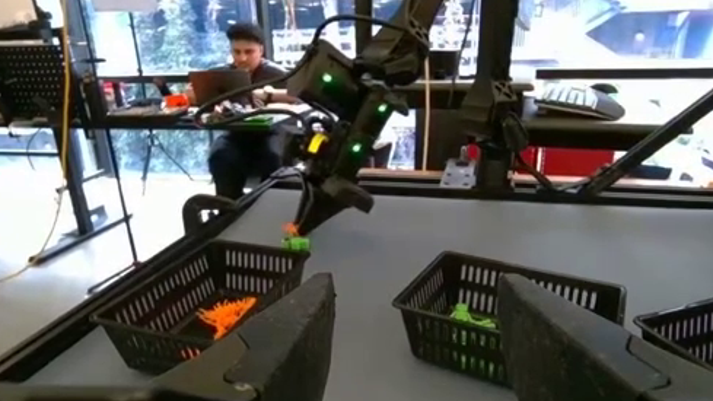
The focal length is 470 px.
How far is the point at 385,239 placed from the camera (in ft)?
1.99

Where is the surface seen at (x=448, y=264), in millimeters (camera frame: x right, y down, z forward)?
(86, 60, 435)

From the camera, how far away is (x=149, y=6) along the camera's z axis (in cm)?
296.6

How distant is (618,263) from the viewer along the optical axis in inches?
20.70

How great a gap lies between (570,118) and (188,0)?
122.89 inches

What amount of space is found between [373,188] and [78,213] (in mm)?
2548

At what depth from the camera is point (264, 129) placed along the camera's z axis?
218.1cm

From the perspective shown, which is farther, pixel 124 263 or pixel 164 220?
pixel 164 220

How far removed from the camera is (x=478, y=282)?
431 millimetres

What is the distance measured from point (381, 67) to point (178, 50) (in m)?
3.37

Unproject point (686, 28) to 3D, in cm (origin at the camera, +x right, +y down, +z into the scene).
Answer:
(226.9, -118.3, 321.7)

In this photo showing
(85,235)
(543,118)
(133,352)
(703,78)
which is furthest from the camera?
(703,78)

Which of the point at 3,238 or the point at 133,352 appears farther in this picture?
the point at 3,238

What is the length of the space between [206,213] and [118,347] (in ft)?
1.13

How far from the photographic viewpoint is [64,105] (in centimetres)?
211.3

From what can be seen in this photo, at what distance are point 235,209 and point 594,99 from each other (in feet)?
3.15

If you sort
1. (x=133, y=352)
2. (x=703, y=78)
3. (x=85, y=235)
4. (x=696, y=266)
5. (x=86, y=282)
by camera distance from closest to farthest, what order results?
(x=133, y=352)
(x=696, y=266)
(x=86, y=282)
(x=85, y=235)
(x=703, y=78)

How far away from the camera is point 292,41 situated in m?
3.41

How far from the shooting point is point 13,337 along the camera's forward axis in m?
1.87

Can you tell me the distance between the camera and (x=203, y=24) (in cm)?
344.7

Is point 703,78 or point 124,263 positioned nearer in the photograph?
point 124,263

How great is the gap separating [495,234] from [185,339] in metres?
0.42

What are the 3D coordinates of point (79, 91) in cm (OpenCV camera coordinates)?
(-124.3, -48.9, 215.6)
